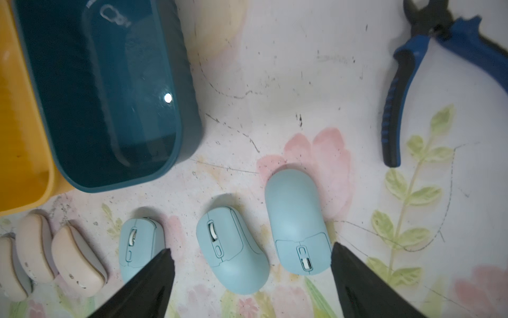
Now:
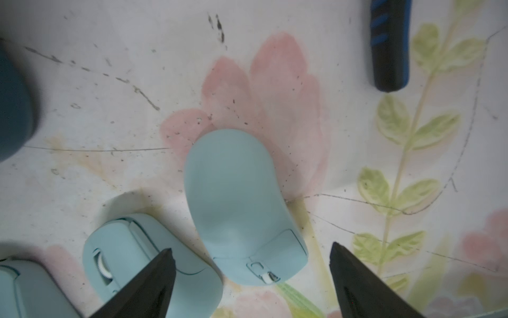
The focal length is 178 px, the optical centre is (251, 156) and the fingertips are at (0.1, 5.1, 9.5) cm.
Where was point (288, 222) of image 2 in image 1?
[324, 229]
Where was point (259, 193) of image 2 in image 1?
[309, 207]
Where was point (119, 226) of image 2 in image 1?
[225, 210]
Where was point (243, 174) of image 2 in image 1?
[301, 195]
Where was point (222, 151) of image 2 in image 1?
[291, 180]
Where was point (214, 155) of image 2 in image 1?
[286, 182]
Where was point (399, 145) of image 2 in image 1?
[400, 199]
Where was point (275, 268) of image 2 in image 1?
[312, 257]
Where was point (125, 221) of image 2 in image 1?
[228, 208]
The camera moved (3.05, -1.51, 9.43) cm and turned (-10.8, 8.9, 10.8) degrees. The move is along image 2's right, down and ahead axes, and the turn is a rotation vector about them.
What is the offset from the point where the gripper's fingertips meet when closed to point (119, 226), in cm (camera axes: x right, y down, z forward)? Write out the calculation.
Match in image 1: (225, 210)
Lens distortion: small
Without the rotation = (225, 210) rotated by (10.8, -8.9, -10.8) degrees = (205, 183)
Parallax in x = 205 - 119 = 86 px
Pixels from centre = 205 - 251 = -46 px
Depth = (focal length * move right - pixels from centre * move ahead) / parallax = (178 * 3.05 - (-46) * 9.43) / 86 = (542.9 - (-433.78)) / 86 = 976.68 / 86 = 11.4 cm
Right of the camera ≈ -8.5 cm
Down from the camera ≈ 4.2 cm
Offset = (right, down, depth) - fingertips = (-8.5, 4.2, 11.4) - (0.1, 5.1, 9.5) = (-8.6, -0.9, 1.9) cm
Between the fingers? no
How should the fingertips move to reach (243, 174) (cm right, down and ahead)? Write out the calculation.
Match in image 1: (301, 195)
Lens distortion: small
Without the rotation = (301, 195) rotated by (10.8, -8.9, -10.8) degrees = (275, 153)
Parallax in x = 275 - 243 = 32 px
Pixels from centre = 275 - 251 = 24 px
Depth = (focal length * move right - pixels from centre * move ahead) / parallax = (178 * 3.05 - 24 * 9.43) / 32 = (542.9 - 226.32) / 32 = 316.58 / 32 = 9.9 cm
Right of the camera = (x - centre x) * depth / focal length = (243 - 251) * 9.9 / 178 = -0.4 cm
Down from the camera = (y - centre y) * depth / focal length = (174 - 156) * 9.9 / 178 = 1.0 cm
Offset = (right, down, depth) - fingertips = (-0.4, 1.0, 9.9) - (0.1, 5.1, 9.5) = (-0.5, -4.1, 0.4) cm
Between the fingers? no
